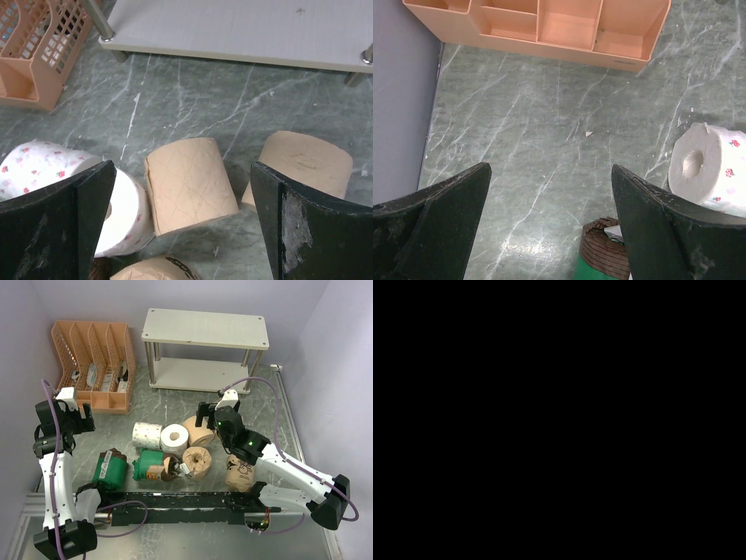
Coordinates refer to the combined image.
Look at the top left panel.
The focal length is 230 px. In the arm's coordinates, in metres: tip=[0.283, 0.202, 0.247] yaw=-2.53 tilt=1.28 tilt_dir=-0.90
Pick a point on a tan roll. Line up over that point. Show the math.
Tan roll: pixel (189, 184)
Spot straight below the gripper: (209, 195)
Offset right in the picture: about -0.023 m
Offset up in the picture: about 0.014 m
Picture right, in the arm's axes = (cos(yaw), sin(yaw)) = (cos(-2.53), sin(-2.53)) = (-0.819, -0.574)
Picture up, in the arm's axes = (-sin(yaw), cos(yaw)) = (0.574, -0.819)
Move = offset right * picture right + offset up * picture up = -0.023 * (-0.819, -0.574) + 0.014 * (0.574, -0.819) = (0.027, 0.002) m
Target = tip + move = (0.283, 0.202) + (0.027, 0.002) = (0.310, 0.204) m
Length of the move = sqrt(0.027^2 + 0.002^2) = 0.027 m
Lined up to begin with (within 0.02 m)? 0.027 >= 0.02, so no
